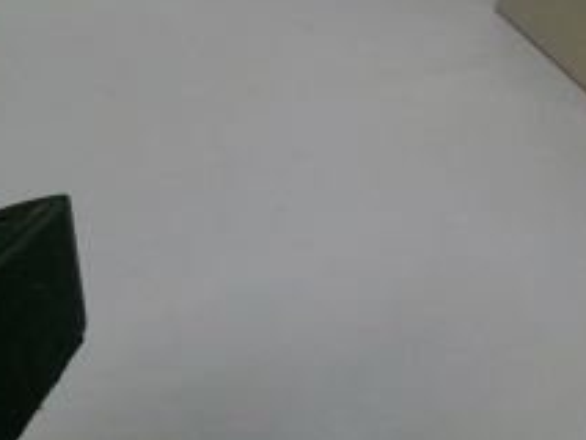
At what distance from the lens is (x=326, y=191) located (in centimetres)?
25.6

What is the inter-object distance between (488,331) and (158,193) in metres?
0.14

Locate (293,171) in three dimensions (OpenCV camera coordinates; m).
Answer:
(0.000, -0.021, 0.261)

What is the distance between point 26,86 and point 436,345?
21.3 cm

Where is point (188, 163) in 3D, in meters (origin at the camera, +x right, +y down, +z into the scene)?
(-0.044, -0.024, 0.257)

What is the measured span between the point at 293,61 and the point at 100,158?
0.12m

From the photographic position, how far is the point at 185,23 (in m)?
0.33

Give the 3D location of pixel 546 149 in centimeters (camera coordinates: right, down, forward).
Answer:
(12.8, -3.5, 29.5)

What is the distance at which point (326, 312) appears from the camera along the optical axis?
0.22 m

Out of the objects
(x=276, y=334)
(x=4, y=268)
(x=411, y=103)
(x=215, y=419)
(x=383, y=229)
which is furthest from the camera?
(x=411, y=103)

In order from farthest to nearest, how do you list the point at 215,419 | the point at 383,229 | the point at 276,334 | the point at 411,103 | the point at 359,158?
the point at 411,103 > the point at 359,158 > the point at 383,229 > the point at 276,334 > the point at 215,419

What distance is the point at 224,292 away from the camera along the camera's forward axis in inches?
8.50

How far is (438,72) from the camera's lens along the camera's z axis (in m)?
0.33

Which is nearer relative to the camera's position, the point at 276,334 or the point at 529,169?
the point at 276,334

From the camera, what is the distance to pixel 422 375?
8.03 inches

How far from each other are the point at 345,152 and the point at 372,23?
4.76 inches

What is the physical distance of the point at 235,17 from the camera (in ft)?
1.11

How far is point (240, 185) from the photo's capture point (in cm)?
25.2

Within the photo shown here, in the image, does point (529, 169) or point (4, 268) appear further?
point (529, 169)

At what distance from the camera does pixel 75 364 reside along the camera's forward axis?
7.54 inches

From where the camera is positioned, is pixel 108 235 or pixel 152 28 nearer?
pixel 108 235

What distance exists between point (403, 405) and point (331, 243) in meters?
0.07

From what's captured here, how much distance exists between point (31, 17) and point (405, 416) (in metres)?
0.27
